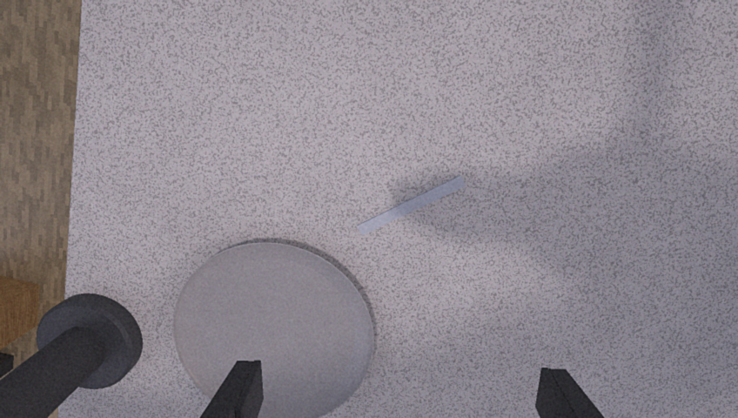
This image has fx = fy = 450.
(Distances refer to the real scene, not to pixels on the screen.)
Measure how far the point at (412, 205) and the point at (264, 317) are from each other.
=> 6.6 inches.
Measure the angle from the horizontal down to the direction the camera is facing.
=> 75 degrees.
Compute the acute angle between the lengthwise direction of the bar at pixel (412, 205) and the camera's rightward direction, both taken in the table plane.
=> 27 degrees.
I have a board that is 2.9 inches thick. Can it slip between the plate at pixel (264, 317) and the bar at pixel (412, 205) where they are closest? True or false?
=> False.
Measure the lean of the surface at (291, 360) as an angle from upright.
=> 90 degrees.
